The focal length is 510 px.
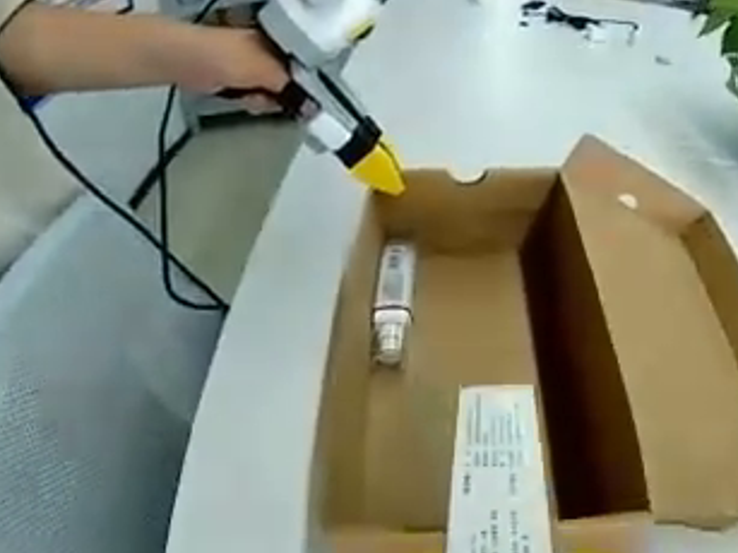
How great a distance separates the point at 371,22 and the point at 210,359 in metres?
0.309

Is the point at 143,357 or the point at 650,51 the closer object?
the point at 143,357

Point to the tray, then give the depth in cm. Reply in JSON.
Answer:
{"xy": [453, 371], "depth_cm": 36.3}

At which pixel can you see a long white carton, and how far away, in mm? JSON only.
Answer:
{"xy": [501, 539], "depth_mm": 108}

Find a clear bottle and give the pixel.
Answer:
[385, 299]

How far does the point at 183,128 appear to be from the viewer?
8.262 ft

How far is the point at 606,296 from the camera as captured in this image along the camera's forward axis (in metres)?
0.288

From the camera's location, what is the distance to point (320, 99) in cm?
35.9

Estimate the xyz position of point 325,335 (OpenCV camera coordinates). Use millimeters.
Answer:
(-36, 47, 410)

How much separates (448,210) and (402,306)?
10.0 centimetres

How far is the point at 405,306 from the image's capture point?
0.380 meters

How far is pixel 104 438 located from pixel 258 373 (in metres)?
0.135

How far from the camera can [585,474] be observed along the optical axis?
0.882ft

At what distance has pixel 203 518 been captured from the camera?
0.305 m

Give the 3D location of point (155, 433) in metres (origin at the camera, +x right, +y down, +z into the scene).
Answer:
(-0.180, 0.118, 0.373)

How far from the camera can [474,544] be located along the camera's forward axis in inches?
4.30

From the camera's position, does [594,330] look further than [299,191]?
No

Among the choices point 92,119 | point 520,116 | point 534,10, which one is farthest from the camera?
point 92,119

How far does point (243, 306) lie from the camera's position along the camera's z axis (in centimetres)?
44.7

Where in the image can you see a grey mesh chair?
[20, 491]

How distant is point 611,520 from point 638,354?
0.109m
